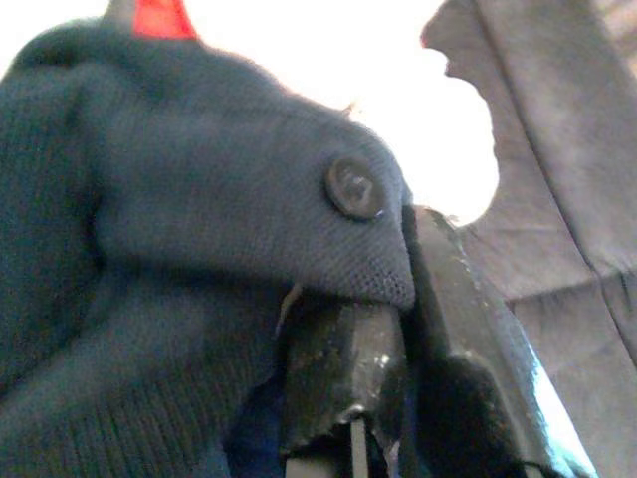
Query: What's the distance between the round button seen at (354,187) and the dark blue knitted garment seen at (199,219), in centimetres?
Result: 2.5 centimetres or so.
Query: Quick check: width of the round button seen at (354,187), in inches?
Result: 0.4 inches, roughly.
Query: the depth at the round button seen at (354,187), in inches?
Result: Depth: 2.5 inches.
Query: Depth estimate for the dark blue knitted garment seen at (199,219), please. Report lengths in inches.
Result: I'd estimate 2.5 inches.
